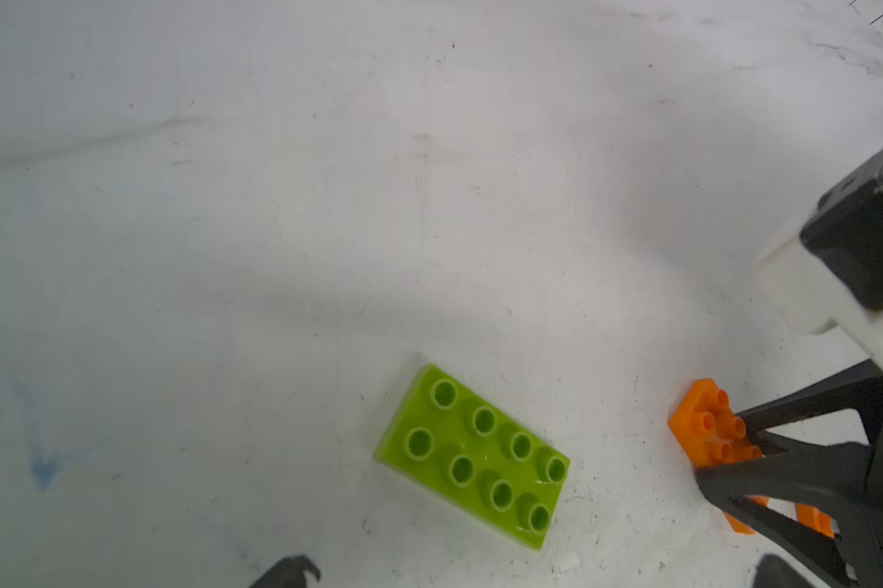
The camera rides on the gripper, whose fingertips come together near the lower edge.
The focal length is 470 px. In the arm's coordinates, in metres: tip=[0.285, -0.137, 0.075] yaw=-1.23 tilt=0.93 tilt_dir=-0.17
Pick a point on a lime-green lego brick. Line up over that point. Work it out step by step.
Lime-green lego brick: pixel (453, 443)
Where the gripper would land: (399, 538)
Gap right in the image ≈ 0.013 m
Gap up in the image ≈ 0.026 m
Image right, in the arm's axes = (cos(yaw), sin(yaw)) = (cos(-1.23), sin(-1.23)) = (0.334, -0.942)
Image up, in the arm's axes = (-sin(yaw), cos(yaw)) = (0.942, 0.334)
Move = gap right × image right + gap up × image up = 0.013 × (0.334, -0.942) + 0.026 × (0.942, 0.334) = (0.029, -0.004) m
New position = tip + move = (0.285, -0.137) + (0.029, -0.004) = (0.314, -0.141) m
Distance to move = √(0.029² + (-0.004)²) = 0.029 m
Lined up to begin with (within 0.02 m)? 0.029 ≥ 0.02, so no
